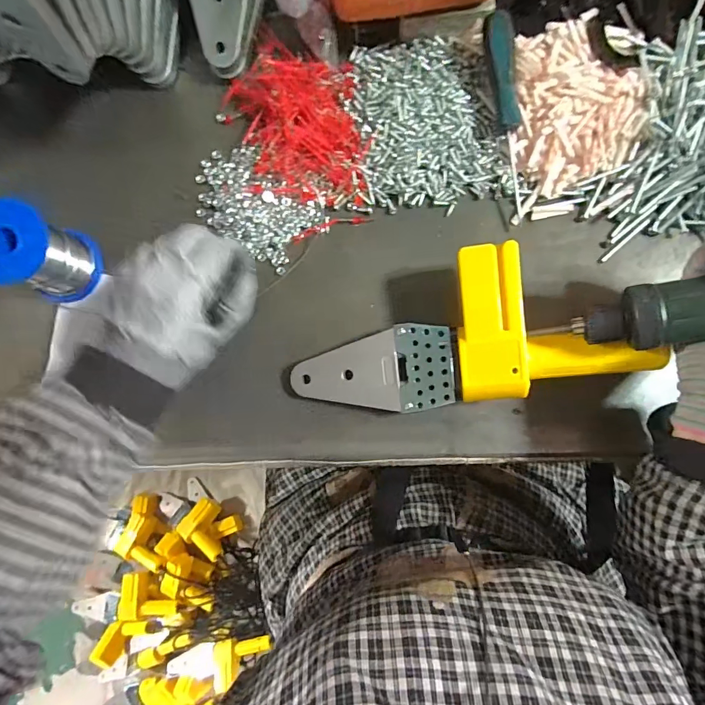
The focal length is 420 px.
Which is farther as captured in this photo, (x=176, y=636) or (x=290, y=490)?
(x=176, y=636)

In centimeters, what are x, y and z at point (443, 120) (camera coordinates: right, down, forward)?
(7.6, -19.1, 35.5)

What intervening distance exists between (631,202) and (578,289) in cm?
8.8

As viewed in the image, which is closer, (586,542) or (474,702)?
(474,702)

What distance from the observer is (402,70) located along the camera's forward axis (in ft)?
1.164

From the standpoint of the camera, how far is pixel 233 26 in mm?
369

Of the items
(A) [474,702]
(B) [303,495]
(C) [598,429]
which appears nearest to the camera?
(A) [474,702]

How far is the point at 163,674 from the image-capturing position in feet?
3.620

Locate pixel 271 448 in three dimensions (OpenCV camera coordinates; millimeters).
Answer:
(-69, 83, 355)

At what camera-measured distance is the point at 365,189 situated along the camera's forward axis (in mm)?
367

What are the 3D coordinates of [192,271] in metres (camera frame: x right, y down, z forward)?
(-0.101, -0.050, 0.275)

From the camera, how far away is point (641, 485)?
27.9 cm

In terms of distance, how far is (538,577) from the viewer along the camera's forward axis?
24.4cm

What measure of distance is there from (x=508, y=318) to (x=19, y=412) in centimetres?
31.7

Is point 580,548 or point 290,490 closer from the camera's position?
point 580,548

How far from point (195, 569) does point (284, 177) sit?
1.080 metres

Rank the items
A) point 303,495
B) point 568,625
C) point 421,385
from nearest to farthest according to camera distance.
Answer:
point 568,625, point 421,385, point 303,495

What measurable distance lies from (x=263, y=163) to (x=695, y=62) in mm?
355

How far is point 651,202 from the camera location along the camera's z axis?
33.5 centimetres

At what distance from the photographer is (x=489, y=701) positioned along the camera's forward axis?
179 millimetres

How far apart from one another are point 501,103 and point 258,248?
0.750ft

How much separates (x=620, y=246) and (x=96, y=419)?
0.411 m

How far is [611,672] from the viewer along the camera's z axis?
0.191 metres
